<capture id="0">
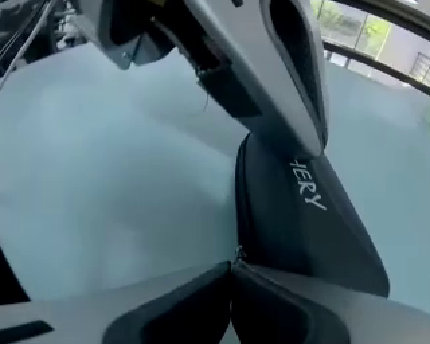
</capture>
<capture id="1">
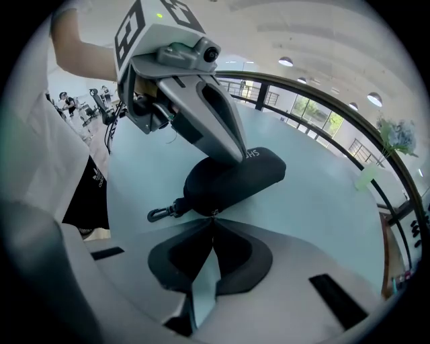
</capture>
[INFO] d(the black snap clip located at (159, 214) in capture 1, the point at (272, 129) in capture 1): 47.2 cm.
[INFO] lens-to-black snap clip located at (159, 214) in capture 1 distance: 11.6 cm.
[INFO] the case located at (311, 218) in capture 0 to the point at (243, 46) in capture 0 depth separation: 4.7 cm.
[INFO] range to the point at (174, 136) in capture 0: 21.1 cm.
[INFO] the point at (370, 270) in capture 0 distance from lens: 9.0 cm.
